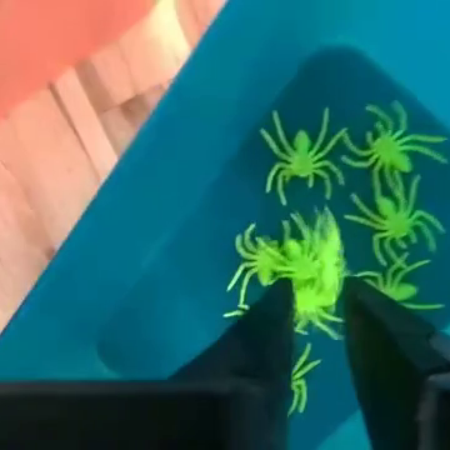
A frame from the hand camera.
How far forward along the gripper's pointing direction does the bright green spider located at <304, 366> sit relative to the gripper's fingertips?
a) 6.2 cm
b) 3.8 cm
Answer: b
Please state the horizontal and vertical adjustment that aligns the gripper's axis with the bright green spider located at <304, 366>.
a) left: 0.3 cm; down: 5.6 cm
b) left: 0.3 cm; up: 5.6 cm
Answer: a
